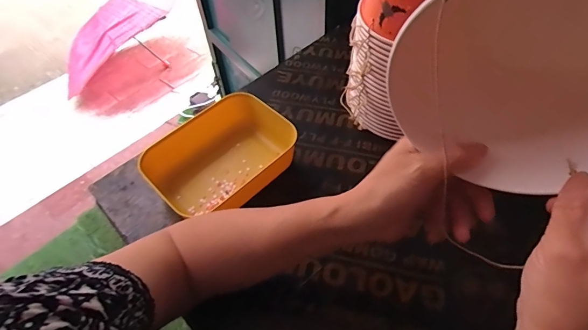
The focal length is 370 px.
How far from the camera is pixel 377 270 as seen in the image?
0.437 metres

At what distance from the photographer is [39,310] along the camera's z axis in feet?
0.750

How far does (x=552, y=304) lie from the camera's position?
221mm

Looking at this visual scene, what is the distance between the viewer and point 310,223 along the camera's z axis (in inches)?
12.55

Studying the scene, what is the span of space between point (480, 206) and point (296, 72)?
43.3cm

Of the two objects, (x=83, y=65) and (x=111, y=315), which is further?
(x=83, y=65)

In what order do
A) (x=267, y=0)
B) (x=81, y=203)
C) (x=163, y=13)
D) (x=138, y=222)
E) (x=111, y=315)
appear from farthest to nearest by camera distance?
1. (x=163, y=13)
2. (x=81, y=203)
3. (x=267, y=0)
4. (x=138, y=222)
5. (x=111, y=315)

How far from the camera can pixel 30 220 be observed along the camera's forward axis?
1564mm

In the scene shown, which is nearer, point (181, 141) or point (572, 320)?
point (572, 320)

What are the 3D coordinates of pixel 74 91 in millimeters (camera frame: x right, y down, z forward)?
(-1285, -430, 2141)

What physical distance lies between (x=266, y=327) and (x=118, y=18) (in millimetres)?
2118

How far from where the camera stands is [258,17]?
3.256ft

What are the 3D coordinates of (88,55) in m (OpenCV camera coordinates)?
(-1.172, -0.627, 2.084)

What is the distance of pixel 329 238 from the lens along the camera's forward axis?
0.321 meters

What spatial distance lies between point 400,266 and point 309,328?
0.425 ft

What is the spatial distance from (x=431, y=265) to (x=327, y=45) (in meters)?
0.444

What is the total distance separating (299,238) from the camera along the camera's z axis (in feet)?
1.070

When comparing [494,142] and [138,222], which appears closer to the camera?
[494,142]

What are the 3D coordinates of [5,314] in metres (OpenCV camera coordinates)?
(-0.170, 0.088, 0.215)

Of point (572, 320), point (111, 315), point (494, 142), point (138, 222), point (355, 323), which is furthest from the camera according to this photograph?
point (138, 222)

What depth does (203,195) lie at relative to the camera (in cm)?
51.0

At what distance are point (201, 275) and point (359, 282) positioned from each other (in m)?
0.187

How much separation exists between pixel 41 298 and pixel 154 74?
2486 millimetres
